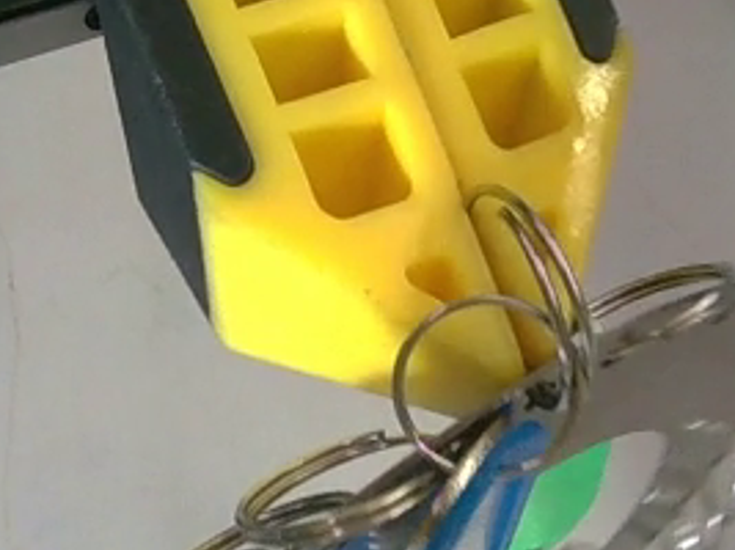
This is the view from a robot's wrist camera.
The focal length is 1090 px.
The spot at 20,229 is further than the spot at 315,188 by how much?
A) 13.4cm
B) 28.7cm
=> B) 28.7cm
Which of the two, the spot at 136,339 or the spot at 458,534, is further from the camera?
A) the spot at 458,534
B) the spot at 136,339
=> B) the spot at 136,339
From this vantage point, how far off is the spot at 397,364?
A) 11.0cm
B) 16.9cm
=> A) 11.0cm
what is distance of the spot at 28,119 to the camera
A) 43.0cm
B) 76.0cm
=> A) 43.0cm
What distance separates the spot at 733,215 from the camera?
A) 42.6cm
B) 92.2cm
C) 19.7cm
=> A) 42.6cm
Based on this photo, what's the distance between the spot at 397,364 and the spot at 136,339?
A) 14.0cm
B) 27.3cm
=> B) 27.3cm
